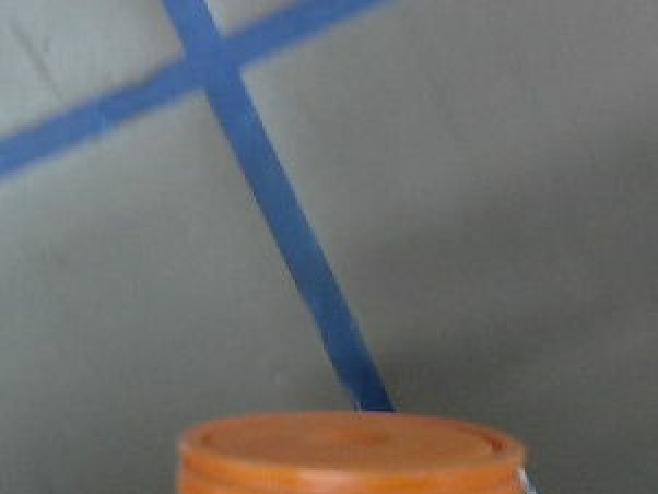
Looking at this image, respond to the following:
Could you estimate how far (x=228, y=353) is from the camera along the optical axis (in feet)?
0.89

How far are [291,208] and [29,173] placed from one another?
0.07 m

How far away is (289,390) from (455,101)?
0.09 m

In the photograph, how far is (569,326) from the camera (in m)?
0.28

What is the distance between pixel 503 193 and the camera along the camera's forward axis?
272 millimetres

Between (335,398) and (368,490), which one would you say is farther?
(335,398)

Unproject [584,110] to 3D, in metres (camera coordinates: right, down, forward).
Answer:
(0.065, -0.035, 0.272)

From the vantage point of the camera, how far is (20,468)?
0.877 ft

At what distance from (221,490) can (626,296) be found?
0.592 feet

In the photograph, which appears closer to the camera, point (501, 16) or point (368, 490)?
point (368, 490)

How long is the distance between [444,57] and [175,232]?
0.08 metres

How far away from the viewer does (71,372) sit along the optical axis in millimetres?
266

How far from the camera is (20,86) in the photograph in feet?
0.85

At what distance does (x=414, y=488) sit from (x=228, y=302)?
155mm

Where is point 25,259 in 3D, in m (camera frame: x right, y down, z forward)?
(-0.080, 0.003, 0.263)

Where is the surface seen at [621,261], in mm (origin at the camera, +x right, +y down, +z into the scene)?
(77, 4, 276)

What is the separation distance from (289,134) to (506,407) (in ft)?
0.31

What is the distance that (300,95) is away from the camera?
10.45 inches

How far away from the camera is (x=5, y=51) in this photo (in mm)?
258

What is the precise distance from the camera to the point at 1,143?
0.26 metres
